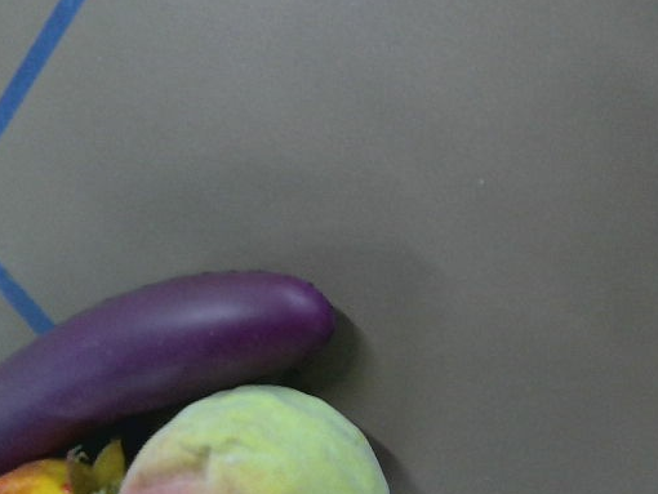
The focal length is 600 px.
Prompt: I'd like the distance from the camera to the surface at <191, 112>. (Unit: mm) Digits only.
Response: 216

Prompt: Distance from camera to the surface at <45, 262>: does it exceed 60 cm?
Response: no

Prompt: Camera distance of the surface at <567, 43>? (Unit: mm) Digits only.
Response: 180

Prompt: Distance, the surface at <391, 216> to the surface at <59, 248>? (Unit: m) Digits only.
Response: 0.136

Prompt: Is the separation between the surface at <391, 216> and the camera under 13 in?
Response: yes

